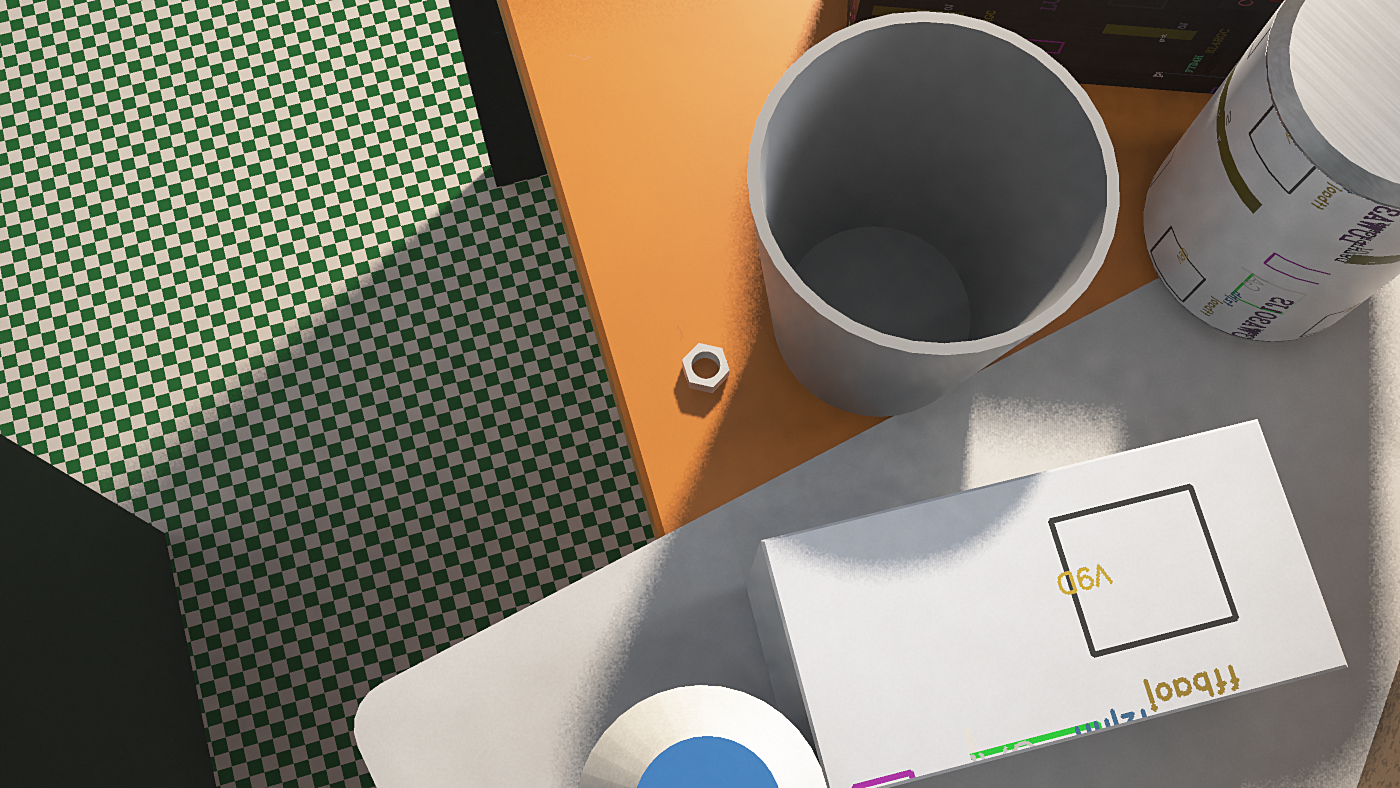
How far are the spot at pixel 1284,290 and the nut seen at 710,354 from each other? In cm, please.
16.8
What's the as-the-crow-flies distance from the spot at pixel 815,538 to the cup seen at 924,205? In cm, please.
13.0
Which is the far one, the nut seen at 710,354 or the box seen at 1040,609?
nut
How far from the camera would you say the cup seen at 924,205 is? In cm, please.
45.7
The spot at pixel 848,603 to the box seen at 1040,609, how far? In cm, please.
4.8
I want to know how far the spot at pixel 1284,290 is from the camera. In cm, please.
42.7
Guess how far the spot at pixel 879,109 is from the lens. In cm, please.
41.4
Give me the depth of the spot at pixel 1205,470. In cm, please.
38.4
